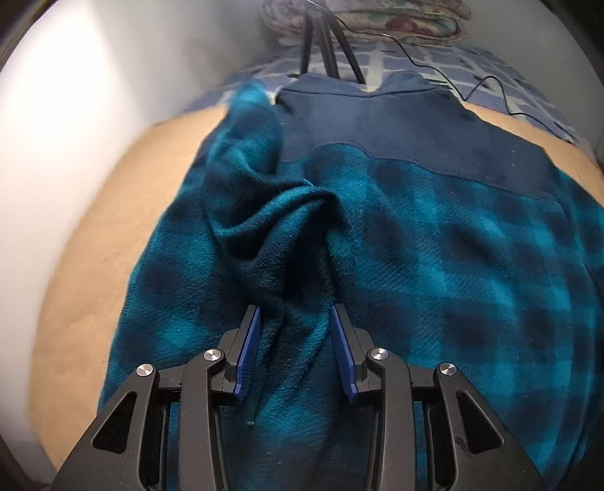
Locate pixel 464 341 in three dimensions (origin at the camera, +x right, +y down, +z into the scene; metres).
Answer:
(0.088, 0.048, 0.089)

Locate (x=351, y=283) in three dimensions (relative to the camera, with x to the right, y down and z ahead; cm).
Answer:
(2.9, 1.7, 11.7)

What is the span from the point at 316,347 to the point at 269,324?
0.026 metres

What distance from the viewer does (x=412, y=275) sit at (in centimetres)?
11.3

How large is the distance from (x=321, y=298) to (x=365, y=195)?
0.071 m

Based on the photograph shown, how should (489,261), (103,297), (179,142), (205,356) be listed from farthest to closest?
(179,142), (103,297), (489,261), (205,356)

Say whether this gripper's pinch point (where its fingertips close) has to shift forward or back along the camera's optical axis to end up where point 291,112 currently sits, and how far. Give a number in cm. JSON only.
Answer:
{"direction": "forward", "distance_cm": 8.6}

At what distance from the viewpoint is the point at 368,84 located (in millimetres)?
291

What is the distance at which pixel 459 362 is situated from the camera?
0.085 meters

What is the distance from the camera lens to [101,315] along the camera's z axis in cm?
16.6

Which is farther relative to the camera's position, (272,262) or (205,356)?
(272,262)

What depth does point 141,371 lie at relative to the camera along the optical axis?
0.202 ft

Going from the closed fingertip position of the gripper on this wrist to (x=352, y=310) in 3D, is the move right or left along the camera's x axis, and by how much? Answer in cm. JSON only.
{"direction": "right", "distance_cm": 2.8}

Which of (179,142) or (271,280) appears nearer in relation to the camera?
(271,280)

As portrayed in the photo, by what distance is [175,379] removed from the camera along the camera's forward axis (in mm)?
66

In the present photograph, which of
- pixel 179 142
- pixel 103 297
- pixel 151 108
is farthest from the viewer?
pixel 151 108

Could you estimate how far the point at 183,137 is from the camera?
0.296 metres

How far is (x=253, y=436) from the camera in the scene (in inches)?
3.24

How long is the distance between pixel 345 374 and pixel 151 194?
27.8 cm

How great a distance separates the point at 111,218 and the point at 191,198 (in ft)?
0.681

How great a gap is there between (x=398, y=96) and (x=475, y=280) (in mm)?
198

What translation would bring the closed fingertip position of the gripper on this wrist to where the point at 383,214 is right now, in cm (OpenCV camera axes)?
(5.3, -5.8, 0.3)

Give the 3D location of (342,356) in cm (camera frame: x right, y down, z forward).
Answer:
(1.8, 4.2, 8.2)

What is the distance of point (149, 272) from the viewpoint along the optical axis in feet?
0.409

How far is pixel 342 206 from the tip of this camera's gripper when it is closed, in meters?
0.068

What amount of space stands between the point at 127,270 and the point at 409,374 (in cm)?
24.0

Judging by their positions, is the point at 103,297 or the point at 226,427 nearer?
the point at 226,427
